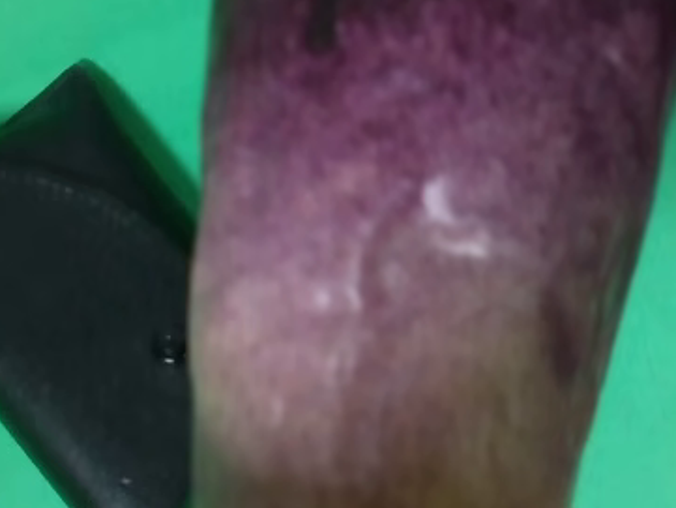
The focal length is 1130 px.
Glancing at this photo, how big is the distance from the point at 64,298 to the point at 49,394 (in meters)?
0.014

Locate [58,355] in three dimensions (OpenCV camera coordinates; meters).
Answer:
(-0.040, 0.015, 0.163)

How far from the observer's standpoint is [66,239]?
0.530 feet

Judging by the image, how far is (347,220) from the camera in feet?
0.221

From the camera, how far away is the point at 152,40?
0.566 feet

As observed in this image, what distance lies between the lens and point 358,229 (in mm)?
67

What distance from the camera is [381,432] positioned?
69mm

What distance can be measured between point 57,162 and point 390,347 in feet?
0.351

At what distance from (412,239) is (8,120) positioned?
0.120m

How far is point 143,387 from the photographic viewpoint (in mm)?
161

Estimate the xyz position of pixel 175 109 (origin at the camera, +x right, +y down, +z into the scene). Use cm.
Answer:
(-2.5, -2.2, 17.4)

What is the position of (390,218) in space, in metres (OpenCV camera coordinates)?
(0.003, -0.002, 0.067)

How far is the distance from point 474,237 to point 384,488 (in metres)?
0.016

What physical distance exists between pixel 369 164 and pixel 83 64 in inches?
4.52

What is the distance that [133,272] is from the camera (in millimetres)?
161

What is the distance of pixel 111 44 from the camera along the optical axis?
0.173 meters

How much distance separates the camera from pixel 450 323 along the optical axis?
0.068 m
